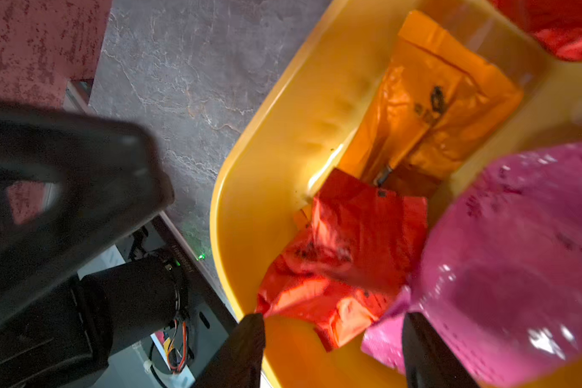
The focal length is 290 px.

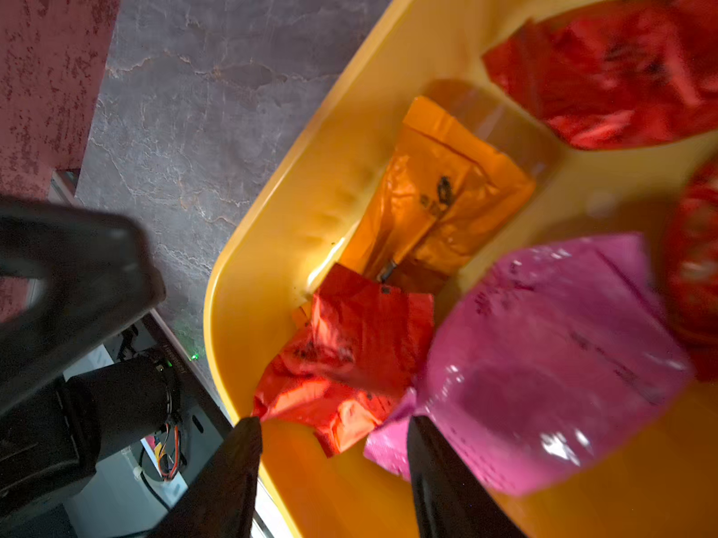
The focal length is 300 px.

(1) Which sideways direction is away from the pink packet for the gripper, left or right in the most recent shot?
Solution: left
